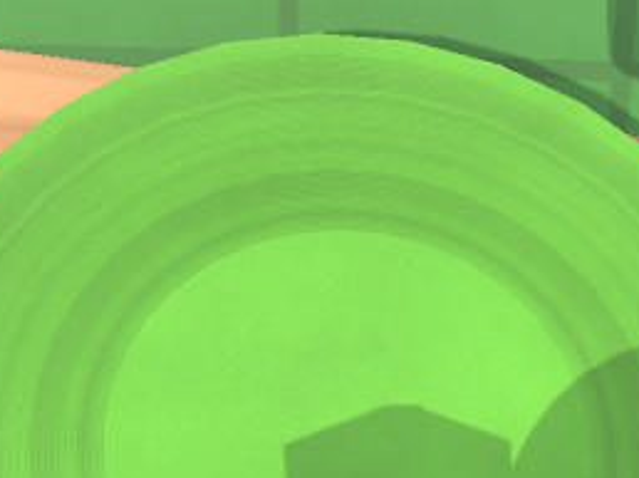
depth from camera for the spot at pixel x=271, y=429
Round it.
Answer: 9 inches.
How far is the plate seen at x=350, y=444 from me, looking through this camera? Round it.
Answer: 9 inches.
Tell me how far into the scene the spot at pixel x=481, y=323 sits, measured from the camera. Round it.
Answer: 8 inches.
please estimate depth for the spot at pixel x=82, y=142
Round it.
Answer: 8 inches.
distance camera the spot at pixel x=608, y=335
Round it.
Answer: 8 inches.
